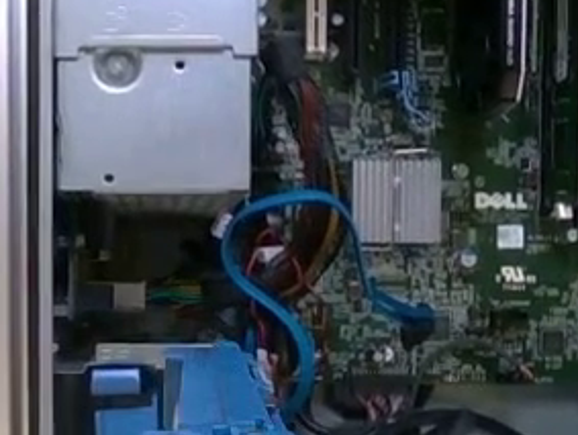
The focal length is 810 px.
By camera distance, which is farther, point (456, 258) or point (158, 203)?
point (456, 258)

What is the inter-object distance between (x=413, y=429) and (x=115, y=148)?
23.7 centimetres

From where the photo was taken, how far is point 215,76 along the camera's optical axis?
0.26 meters

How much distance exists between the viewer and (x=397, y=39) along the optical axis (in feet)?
1.39

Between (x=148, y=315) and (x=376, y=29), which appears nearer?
(x=148, y=315)

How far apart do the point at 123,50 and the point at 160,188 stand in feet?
0.15

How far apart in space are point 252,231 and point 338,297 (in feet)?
0.23

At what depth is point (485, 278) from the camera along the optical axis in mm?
427

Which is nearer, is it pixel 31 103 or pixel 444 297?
pixel 31 103

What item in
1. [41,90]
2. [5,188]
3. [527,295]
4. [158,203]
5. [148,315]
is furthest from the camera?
[527,295]

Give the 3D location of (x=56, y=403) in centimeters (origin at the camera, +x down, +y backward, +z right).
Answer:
(6.4, -26.9, -8.1)

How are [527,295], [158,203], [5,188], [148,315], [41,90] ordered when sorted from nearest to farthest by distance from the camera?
[41,90] < [158,203] < [148,315] < [5,188] < [527,295]

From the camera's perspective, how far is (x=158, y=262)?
1.284ft

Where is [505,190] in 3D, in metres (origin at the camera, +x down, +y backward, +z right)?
(-0.012, -0.431, 0.106)

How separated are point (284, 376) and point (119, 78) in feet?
0.50

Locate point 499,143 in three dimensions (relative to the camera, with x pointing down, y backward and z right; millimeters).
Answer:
(-35, -431, 102)

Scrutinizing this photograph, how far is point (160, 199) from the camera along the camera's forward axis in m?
0.28

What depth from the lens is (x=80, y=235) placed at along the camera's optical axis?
28.2 centimetres

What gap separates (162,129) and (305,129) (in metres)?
0.10

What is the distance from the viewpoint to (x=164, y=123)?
0.26 meters

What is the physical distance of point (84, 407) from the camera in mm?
270

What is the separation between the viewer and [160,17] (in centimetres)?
26.1

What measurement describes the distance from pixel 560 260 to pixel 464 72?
109 mm
